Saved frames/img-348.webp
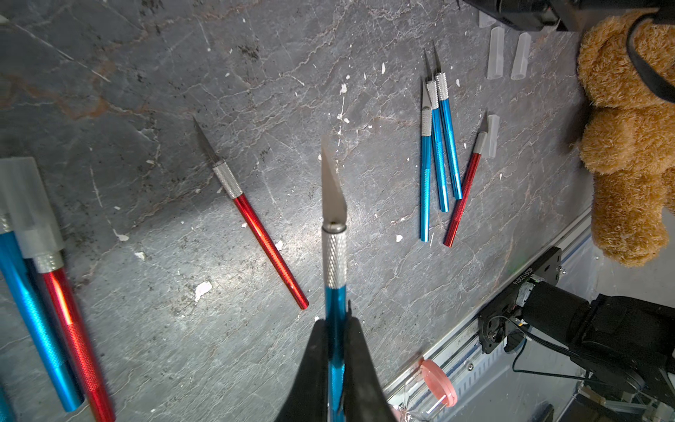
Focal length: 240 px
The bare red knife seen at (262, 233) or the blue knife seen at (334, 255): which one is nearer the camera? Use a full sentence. When the bare red knife seen at (262, 233) and the blue knife seen at (334, 255) are compared by distance to the camera, the closer is the blue knife.
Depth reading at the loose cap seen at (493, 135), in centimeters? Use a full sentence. The estimated depth of the loose cap seen at (493, 135) from the camera is 23.8cm.
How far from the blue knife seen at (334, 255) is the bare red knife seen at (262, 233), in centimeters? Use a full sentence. The actual distance between the bare red knife seen at (262, 233) and the blue knife seen at (334, 255) is close to 9.2cm.
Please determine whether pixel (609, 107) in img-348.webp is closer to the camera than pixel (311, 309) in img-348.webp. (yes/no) No.
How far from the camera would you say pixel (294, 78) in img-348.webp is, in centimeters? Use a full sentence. The distance between the lens and pixel (294, 78) in img-348.webp is 14.7cm.
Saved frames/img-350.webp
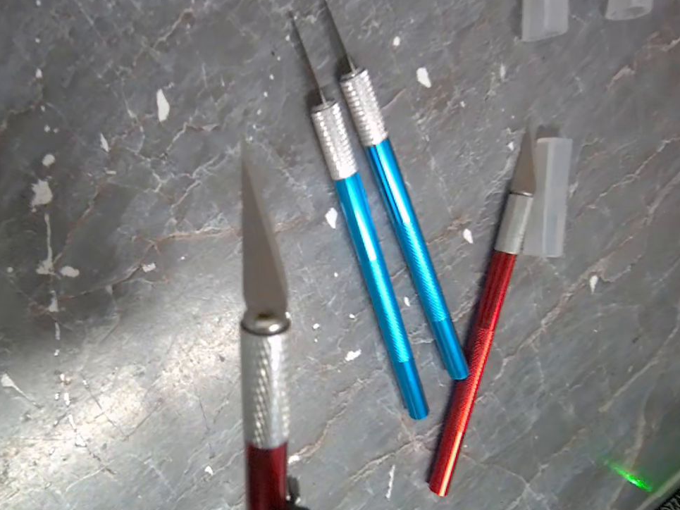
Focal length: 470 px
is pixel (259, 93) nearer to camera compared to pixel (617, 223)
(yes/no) Yes.
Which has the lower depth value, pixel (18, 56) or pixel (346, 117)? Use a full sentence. Of pixel (18, 56) and pixel (346, 117), the one in front from the camera's view is pixel (18, 56).
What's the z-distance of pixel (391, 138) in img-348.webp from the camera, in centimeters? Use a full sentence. Relative to the camera, pixel (391, 138) in img-348.webp sits at a depth of 19.0cm.
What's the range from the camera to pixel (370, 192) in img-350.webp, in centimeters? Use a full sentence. The range from the camera to pixel (370, 192) in img-350.webp is 15.8cm.
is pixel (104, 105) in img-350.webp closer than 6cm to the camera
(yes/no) No.
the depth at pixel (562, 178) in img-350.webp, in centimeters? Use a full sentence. In camera coordinates, pixel (562, 178) in img-350.webp has a depth of 19.5cm.
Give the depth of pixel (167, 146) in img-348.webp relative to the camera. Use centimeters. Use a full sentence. The z-distance from the camera to pixel (167, 146) in img-348.webp is 12.4cm.
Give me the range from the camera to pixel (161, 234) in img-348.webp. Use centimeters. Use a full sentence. Along the camera's viewing axis, pixel (161, 234) in img-348.webp is 13.1cm out.
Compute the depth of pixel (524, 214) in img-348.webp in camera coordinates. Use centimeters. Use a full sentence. The distance between the lens and pixel (524, 214) in img-348.webp is 31.7cm.
